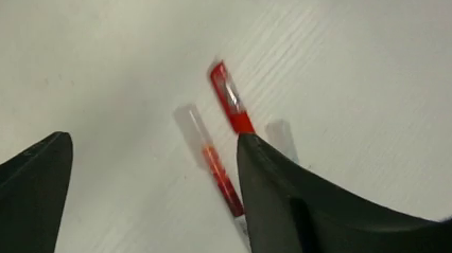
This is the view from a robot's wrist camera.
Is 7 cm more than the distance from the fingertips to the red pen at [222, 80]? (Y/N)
N
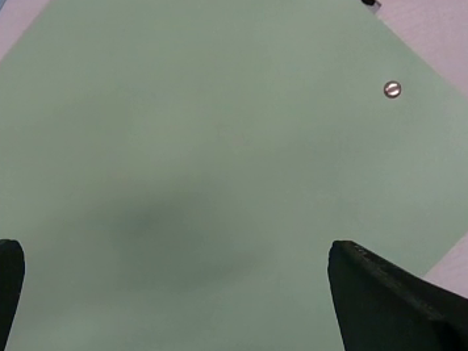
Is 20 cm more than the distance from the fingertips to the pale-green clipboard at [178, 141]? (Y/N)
Y
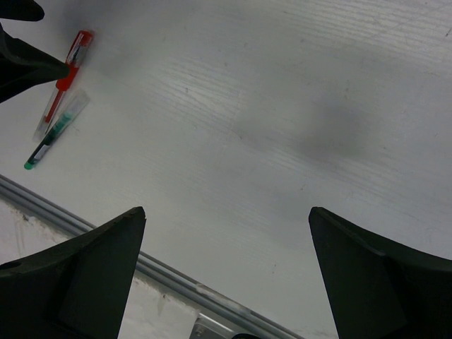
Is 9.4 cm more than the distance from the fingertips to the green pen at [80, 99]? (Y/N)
N
